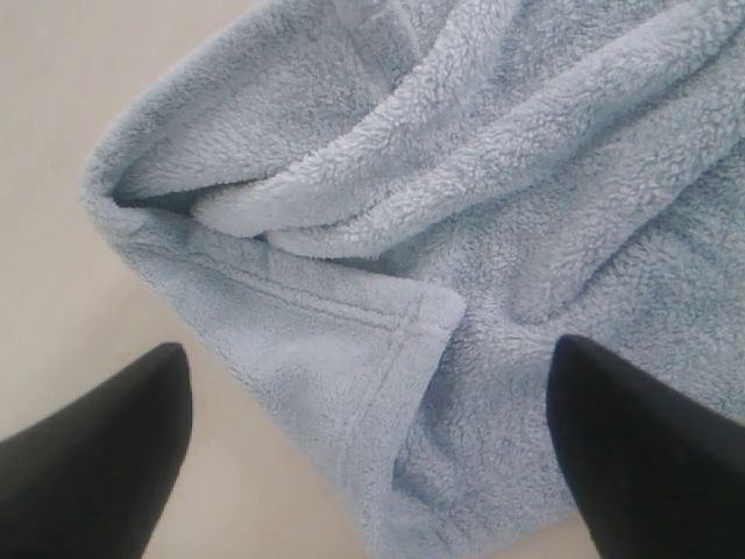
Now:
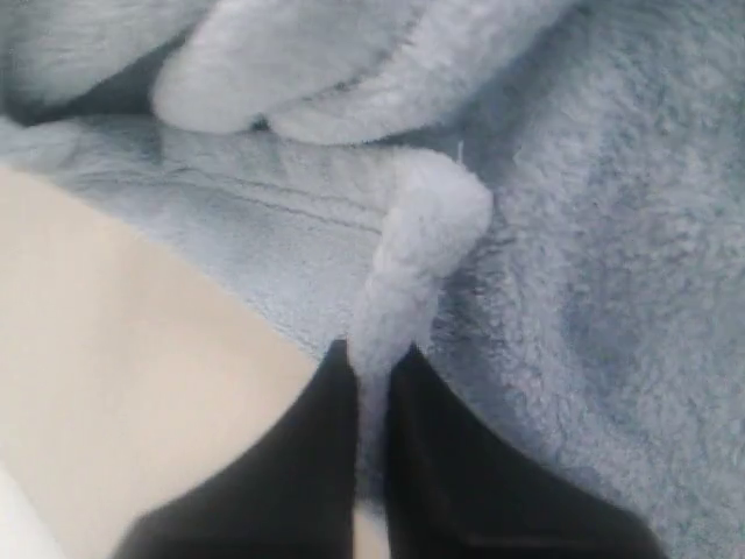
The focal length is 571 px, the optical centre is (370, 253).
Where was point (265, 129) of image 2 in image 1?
[264, 240]
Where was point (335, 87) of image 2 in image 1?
[321, 226]
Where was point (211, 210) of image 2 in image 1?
[209, 283]
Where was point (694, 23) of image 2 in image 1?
[495, 232]
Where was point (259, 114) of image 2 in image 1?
[265, 231]
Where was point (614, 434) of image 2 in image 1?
[441, 453]
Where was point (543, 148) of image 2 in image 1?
[422, 278]
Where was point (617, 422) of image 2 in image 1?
[444, 445]
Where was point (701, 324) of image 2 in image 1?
[490, 383]
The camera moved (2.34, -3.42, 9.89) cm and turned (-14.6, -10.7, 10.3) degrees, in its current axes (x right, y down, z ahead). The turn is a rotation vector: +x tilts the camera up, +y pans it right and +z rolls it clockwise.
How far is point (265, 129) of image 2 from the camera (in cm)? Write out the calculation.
In image 1: (264, 240)
Lens distortion: small
Without the rotation = (264, 240) rotated by (14.6, 10.7, -10.3) degrees = (356, 102)
Parallax in x = 356 - 265 = 91 px
Pixels from centre = 356 - 370 = -14 px
Depth = (focal length × move right - pixels from centre × move ahead) / parallax = (571 × 2.34 - (-14) × 9.89) / 91 = (1336.14 - (-138.46)) / 91 = 1474.6 / 91 = 16.2 cm
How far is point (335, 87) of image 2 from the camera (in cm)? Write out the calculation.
In image 1: (321, 226)
Lens distortion: small
Without the rotation = (321, 226) rotated by (14.6, 10.7, -10.3) degrees = (410, 75)
Parallax in x = 410 - 335 = 75 px
Pixels from centre = 410 - 370 = 40 px
Depth = (focal length × move right - pixels from centre × move ahead) / parallax = (571 × 2.34 - 40 × 9.89) / 75 = (1336.14 - 395.6) / 75 = 940.54 / 75 = 12.5 cm
